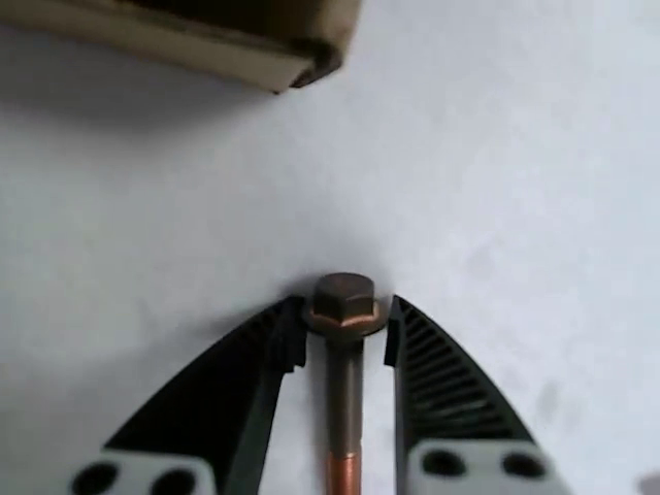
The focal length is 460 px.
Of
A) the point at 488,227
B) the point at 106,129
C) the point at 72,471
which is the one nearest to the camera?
the point at 72,471

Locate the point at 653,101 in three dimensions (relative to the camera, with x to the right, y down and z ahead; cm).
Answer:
(8.4, -3.8, 12.1)

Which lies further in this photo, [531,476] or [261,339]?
[261,339]

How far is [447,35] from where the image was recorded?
0.11 m

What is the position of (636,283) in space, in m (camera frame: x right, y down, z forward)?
(0.089, 0.011, 0.135)

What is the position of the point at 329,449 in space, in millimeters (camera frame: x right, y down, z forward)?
(0, 56, 130)

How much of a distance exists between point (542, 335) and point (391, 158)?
0.07m

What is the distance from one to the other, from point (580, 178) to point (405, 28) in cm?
6.0

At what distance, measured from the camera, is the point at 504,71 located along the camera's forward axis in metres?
0.11

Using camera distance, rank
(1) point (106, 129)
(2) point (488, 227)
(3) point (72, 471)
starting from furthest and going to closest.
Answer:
(2) point (488, 227) > (1) point (106, 129) > (3) point (72, 471)

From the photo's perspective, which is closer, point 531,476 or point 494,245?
point 531,476

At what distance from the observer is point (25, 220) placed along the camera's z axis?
10.2 cm

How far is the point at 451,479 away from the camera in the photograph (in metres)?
0.07

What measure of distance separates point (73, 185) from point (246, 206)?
37 mm

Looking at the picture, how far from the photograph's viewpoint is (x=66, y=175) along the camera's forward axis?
10.1 cm

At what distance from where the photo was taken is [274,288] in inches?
4.56

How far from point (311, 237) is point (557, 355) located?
3.23 inches

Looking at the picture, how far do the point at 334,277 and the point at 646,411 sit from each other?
0.372 ft

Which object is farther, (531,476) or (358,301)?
(358,301)

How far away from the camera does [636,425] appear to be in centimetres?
14.8

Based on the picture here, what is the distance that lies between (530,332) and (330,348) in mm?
59

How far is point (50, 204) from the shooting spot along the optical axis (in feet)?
0.34

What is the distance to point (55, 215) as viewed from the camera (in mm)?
103
